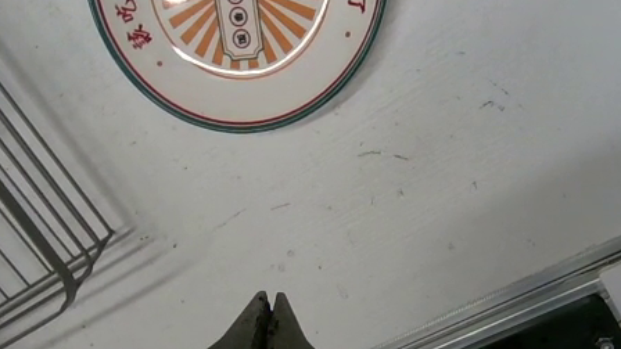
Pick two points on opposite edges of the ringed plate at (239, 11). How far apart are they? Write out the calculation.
Real span ≈ 19.3 cm
Edges: (94, 18), (380, 18)
Span in pixels = 380 - 94 = 286 px
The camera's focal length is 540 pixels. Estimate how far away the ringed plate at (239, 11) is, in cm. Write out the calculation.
Depth = focal length · real span / span in pixels = 540 · 19.3 / 286 = 36.4 cm
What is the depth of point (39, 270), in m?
0.50
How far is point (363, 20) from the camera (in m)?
0.34
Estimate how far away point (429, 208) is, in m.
0.40
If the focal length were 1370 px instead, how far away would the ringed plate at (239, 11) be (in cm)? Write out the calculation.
Depth = focal length · real span / span in pixels = 1370 · 19.3 / 286 = 92.5 cm
